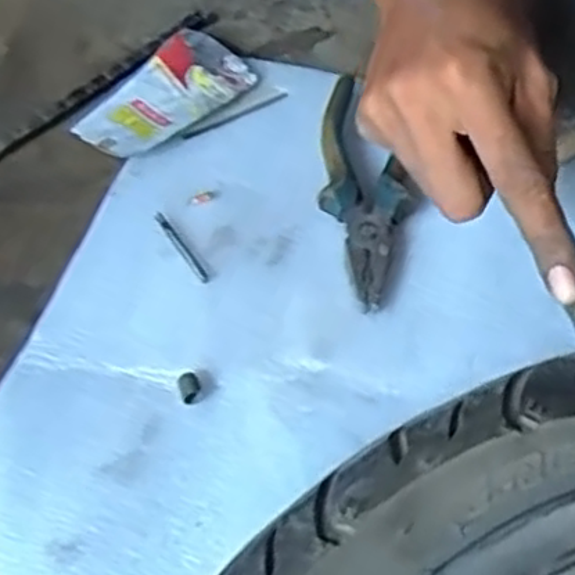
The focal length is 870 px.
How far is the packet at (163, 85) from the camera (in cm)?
54.7
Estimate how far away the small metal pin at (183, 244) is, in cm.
46.7
